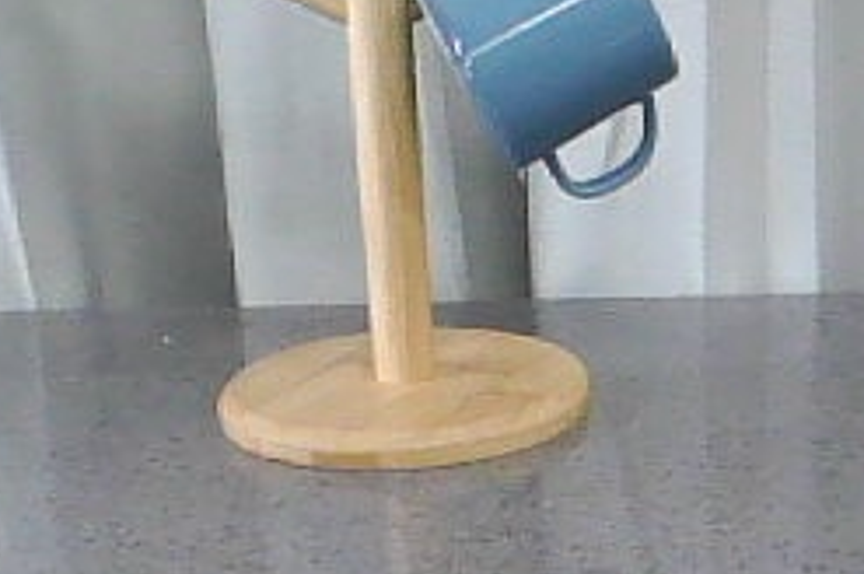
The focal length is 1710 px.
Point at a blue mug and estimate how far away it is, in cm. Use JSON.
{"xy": [550, 26], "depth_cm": 54.6}
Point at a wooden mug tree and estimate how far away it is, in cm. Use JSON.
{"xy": [400, 393], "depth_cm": 59.8}
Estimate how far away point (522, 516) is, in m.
0.52
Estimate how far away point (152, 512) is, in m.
0.53
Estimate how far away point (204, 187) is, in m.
0.78
